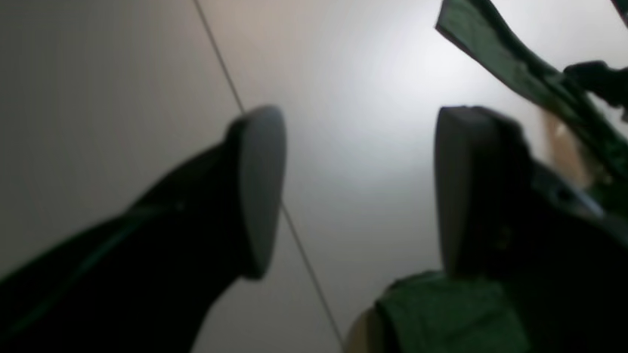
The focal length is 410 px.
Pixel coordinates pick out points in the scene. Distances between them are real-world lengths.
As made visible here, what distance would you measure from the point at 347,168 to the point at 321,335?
0.13 meters

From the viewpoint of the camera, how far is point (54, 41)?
266 millimetres

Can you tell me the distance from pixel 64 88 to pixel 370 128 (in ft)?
0.71

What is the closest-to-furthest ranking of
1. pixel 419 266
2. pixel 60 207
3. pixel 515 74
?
1. pixel 60 207
2. pixel 419 266
3. pixel 515 74

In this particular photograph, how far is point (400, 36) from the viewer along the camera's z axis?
15.92 inches

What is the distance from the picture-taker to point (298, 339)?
28.1cm

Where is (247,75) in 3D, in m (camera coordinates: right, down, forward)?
(-0.049, -0.076, 0.319)

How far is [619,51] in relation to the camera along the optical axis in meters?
0.62

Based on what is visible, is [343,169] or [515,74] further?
[515,74]

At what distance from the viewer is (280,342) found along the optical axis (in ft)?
0.91

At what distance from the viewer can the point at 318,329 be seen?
28.8cm

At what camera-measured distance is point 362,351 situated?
0.30m

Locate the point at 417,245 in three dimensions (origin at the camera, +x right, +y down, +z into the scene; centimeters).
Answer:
(8.8, 5.8, 34.2)

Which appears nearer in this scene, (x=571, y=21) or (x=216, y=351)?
(x=216, y=351)

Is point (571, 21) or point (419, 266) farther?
point (571, 21)

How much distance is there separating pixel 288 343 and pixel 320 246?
2.70 inches

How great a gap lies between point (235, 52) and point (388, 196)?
16.7cm

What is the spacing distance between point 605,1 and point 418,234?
0.64 meters

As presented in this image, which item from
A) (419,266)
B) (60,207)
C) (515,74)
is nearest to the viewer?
(60,207)

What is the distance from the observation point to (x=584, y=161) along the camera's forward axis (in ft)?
1.59

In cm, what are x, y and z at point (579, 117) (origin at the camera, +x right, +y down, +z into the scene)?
(33.5, -7.4, 47.6)

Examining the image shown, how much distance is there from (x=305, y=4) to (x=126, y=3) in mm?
142

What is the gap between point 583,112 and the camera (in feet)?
1.56
